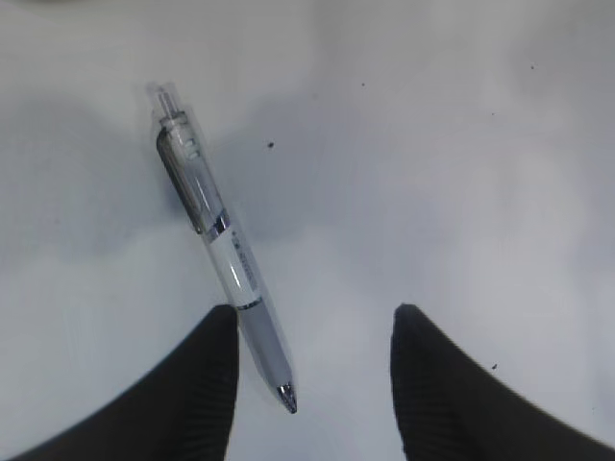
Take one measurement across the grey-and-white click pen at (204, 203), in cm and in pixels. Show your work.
True size ≈ 14.9 cm
Endpoints: (152, 88), (296, 403)
Apparent size = √((296 - 152)² + (403 - 88)²) = 346 px
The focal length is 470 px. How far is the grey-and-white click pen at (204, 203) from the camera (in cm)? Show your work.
Depth = focal length × true size / apparent size = 470 × 14.9 / 346 = 20.2 cm
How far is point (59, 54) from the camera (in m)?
0.179
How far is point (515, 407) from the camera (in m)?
0.075
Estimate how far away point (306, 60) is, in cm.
21.3
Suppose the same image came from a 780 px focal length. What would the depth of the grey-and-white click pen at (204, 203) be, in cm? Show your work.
Depth = focal length × true size / apparent size = 780 × 14.9 / 346 = 33.6 cm
